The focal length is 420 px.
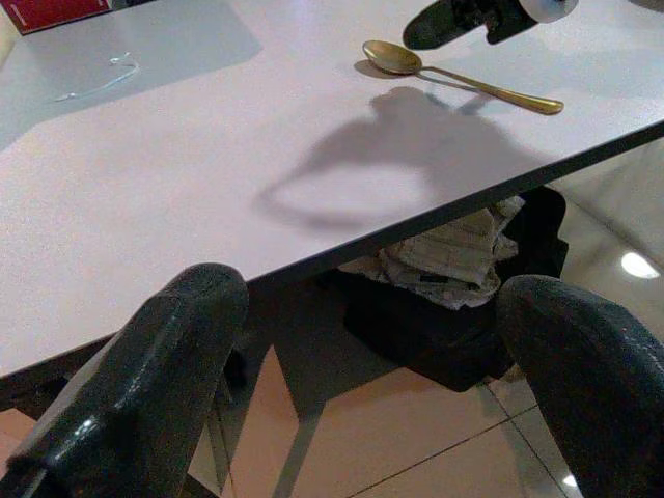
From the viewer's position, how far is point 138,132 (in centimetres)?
36.5

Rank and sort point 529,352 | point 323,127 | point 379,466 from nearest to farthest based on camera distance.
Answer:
point 529,352
point 323,127
point 379,466

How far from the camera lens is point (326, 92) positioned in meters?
0.362

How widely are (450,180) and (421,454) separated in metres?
0.692

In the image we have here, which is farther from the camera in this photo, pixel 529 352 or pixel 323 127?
pixel 323 127

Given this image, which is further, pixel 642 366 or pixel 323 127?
pixel 323 127

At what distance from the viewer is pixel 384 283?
0.895m

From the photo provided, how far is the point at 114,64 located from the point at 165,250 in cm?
36.9

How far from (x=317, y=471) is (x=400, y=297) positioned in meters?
0.372

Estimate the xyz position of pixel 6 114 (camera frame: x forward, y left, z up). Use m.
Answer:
(0.440, 0.348, 0.142)

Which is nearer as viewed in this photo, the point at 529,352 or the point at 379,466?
the point at 529,352

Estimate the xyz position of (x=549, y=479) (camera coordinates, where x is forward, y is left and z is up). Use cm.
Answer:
(74.2, -37.4, -40.7)

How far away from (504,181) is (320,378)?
2.459 feet

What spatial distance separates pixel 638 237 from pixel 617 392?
48.32 inches

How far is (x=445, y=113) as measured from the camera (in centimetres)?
31.6

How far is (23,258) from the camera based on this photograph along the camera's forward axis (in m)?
0.265

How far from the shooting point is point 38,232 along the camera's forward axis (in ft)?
0.924

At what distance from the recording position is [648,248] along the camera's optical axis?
1030 mm

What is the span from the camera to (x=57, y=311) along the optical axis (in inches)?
9.03

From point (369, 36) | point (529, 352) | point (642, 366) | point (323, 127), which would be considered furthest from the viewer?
point (369, 36)

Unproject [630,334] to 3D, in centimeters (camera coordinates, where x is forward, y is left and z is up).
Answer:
(6.8, -4.8, -1.4)

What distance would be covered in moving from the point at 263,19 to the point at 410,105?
305 millimetres

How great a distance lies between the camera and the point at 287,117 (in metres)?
0.341
